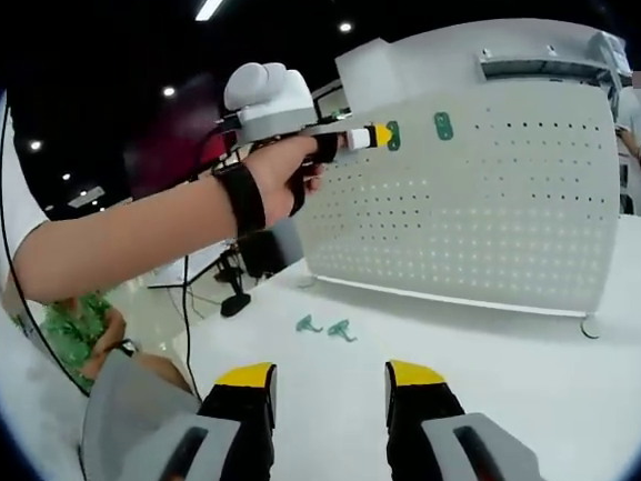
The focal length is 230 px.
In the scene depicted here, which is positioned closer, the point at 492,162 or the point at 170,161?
the point at 492,162

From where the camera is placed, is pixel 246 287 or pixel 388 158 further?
pixel 246 287

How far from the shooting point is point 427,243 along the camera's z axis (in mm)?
391

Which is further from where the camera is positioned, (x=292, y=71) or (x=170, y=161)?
(x=170, y=161)

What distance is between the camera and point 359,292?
1.736 feet

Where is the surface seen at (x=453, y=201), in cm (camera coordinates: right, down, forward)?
(21.1, -6.5, 32.8)

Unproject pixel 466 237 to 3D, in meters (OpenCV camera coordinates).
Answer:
(0.238, -0.009, 0.333)

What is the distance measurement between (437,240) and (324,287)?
323 mm

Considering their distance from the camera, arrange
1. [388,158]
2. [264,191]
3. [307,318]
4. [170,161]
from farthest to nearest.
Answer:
[170,161] > [307,318] > [388,158] > [264,191]

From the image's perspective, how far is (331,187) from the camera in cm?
49.6

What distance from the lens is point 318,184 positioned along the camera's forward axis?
0.804 feet

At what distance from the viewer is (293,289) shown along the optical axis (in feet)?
2.084

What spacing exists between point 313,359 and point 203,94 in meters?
0.814

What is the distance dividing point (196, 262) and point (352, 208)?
2.084 feet

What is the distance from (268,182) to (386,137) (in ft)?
0.539

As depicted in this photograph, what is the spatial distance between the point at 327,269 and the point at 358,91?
269.4cm

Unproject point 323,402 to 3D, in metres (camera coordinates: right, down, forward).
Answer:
(0.002, 0.222, 0.268)

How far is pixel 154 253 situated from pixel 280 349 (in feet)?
1.083

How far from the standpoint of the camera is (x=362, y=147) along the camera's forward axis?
0.747 ft

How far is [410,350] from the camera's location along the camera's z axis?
1.040ft

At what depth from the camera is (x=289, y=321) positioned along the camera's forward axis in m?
0.491

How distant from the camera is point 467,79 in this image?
1708mm

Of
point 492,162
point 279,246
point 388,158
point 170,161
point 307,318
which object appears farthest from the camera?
point 279,246
